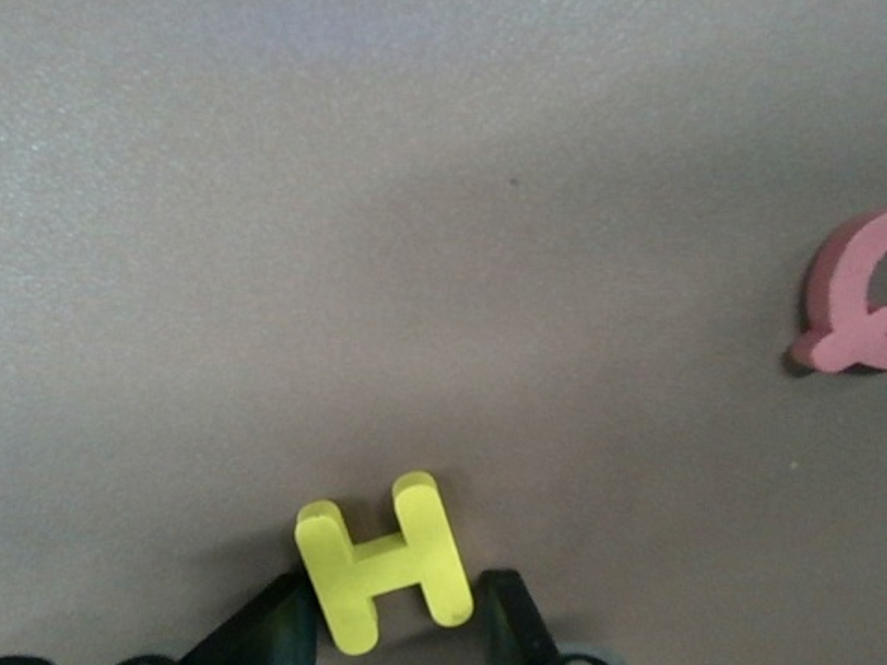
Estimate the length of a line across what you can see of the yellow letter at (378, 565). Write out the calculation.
Physical size: about 2.8 cm
Opposite edges: (313, 585), (453, 543)
Apparent size = sqrt((453 - 313)^2 + (585 - 543)^2) = 146 px
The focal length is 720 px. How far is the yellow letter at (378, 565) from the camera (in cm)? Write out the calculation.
Distance from the camera = focal length * physical size / apparent size = 720 * 2.8 / 146 = 13.8 cm
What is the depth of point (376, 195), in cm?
13.2
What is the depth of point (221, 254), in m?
0.13
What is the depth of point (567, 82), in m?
0.13
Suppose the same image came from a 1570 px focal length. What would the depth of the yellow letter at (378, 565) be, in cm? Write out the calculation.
Distance from the camera = focal length * physical size / apparent size = 1570 * 2.8 / 146 = 30.1 cm
